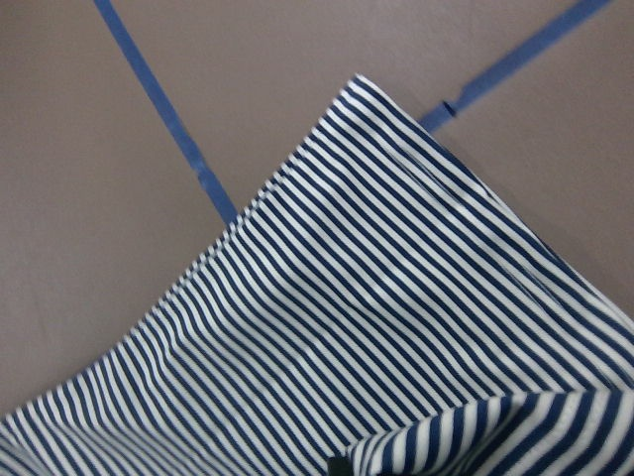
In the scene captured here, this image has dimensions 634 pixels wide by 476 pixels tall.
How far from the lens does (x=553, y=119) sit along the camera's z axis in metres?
0.214

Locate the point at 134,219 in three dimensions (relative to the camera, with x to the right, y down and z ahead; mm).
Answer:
(-113, -10, 280)

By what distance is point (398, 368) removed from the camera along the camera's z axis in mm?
219

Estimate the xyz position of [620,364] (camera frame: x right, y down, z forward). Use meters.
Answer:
(0.125, 0.053, 0.189)

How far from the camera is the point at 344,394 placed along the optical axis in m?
0.225

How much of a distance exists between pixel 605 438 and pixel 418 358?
7.8 centimetres

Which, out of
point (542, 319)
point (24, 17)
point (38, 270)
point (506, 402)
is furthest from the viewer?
point (24, 17)

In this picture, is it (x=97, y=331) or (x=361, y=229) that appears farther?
(x=97, y=331)

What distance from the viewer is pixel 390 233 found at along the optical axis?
0.226 metres

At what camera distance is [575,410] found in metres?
0.179

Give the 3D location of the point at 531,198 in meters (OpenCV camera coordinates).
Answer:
(0.099, -0.018, 0.213)

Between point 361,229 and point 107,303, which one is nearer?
point 361,229

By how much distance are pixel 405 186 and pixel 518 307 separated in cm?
7.6

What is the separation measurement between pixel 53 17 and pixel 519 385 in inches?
14.62

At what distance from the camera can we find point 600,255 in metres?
0.202

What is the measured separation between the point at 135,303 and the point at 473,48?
234 millimetres

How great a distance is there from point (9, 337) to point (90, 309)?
6.6 centimetres

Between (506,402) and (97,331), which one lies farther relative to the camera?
(97,331)

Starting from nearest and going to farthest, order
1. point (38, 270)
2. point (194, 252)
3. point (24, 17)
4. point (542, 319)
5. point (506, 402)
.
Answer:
point (506, 402) → point (542, 319) → point (194, 252) → point (38, 270) → point (24, 17)

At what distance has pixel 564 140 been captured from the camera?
0.212 meters

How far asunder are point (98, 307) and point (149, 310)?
3.8 centimetres

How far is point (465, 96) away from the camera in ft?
0.746

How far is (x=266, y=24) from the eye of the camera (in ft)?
0.884
